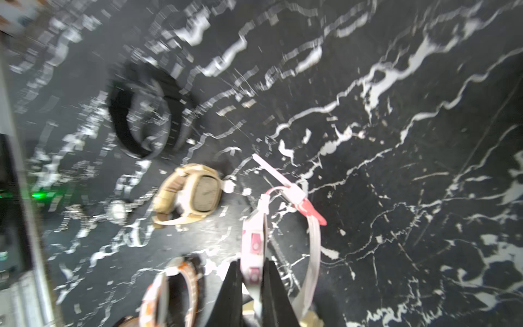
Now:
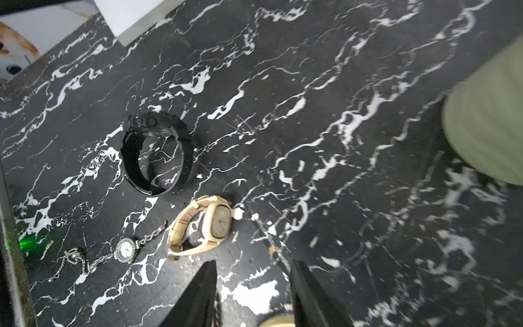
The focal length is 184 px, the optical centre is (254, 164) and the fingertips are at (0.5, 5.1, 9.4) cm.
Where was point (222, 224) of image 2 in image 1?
[207, 196]
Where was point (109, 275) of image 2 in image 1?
[105, 233]
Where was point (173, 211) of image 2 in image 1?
[163, 177]
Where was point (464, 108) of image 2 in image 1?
out of view
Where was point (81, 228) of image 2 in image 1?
[81, 186]
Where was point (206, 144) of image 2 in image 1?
[198, 104]
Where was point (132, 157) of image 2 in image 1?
[120, 116]
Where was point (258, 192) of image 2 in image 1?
[252, 164]
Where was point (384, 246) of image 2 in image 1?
[400, 244]
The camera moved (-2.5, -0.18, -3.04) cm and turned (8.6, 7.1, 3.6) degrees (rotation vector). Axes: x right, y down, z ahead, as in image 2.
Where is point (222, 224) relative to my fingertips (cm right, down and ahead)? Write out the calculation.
Same point in image 1: (207, 196)
Lens distortion: small
Corrected for the turn = (207, 196) rotated by (-8.6, -7.1, -3.6) degrees = (182, 231)
Shift in x = 182 − 222 = -40 px
Pixels from centre = 182 − 254 = -72 px
Depth = (focal length × move right − pixels from centre × move ahead) ÷ shift = (184 × (-2.5) − (-72) × (-3.04)) ÷ (-40) = (-460 − 218.88) ÷ (-40) = -678.88 ÷ (-40) = 17.0 cm
Right of the camera ≈ -3.0 cm
Down from the camera ≈ 5.1 cm
Offset = (right, down, depth) − fingertips = (-3.0, 5.1, 17.0) − (0.5, 5.1, 9.4) = (-3.5, 0.0, 7.6) cm
Would closing now pinch that exact spot? no
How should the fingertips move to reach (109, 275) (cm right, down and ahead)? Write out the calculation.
Same point in image 1: (105, 233)
Lens distortion: small
Corrected for the turn = (105, 233) rotated by (-8.6, -7.1, -3.6) degrees = (54, 291)
Shift in x = 54 − 109 = -55 px
Pixels from centre = 54 − 254 = -200 px
Depth = (focal length × move right − pixels from centre × move ahead) ÷ shift = (184 × (-2.5) − (-200) × (-3.04)) ÷ (-55) = (-460 − 608) ÷ (-55) = -1068 ÷ (-55) = 19.4 cm
Right of the camera ≈ -15.3 cm
Down from the camera ≈ 10.8 cm
Offset = (right, down, depth) − fingertips = (-15.3, 10.8, 19.4) − (0.5, 5.1, 9.4) = (-15.8, 5.7, 10.0) cm
Would closing now pinch that exact spot? no
